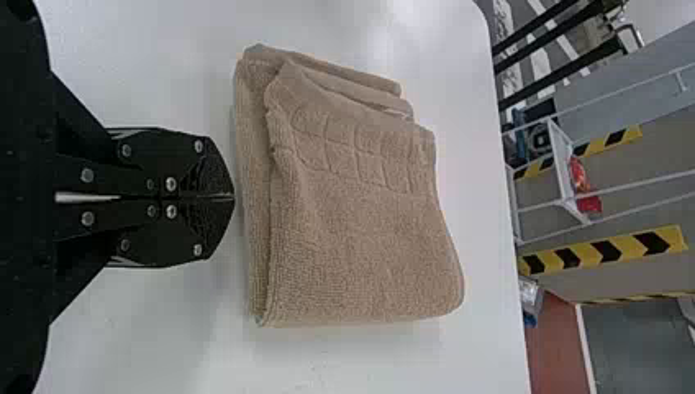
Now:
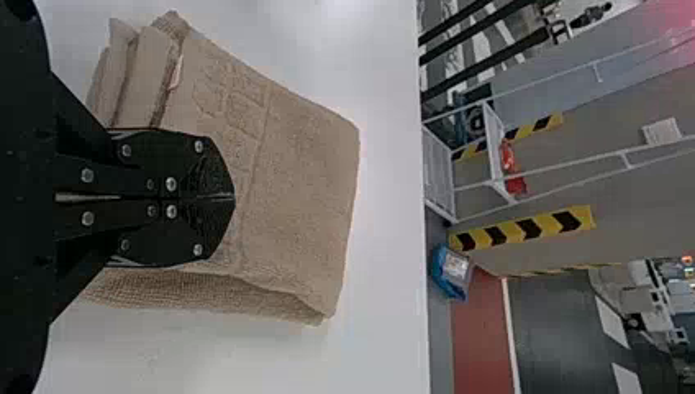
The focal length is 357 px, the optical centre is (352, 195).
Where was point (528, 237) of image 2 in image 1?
[606, 260]
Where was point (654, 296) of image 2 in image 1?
out of view
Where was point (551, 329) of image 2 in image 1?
[637, 363]
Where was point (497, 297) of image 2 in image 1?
[571, 325]
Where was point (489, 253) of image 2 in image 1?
[560, 277]
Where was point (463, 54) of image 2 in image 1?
[521, 73]
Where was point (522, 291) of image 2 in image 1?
[598, 319]
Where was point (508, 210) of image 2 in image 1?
[582, 231]
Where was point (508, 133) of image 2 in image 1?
[577, 149]
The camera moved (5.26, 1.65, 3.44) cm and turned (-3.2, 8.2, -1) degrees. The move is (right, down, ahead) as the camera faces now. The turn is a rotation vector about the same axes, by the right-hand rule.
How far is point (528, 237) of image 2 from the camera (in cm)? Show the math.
In image 1: (606, 260)
Lens distortion: small
Without the rotation = (606, 260) rotated by (3.2, -8.2, 1) degrees = (533, 239)
Shift in x = 533 − 528 = 5 px, too small to triangulate
Depth by eye ≈ 196.4 cm
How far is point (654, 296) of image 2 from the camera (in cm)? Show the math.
In image 1: out of view, so can't triangulate
Depth by eye ≈ 668.0 cm
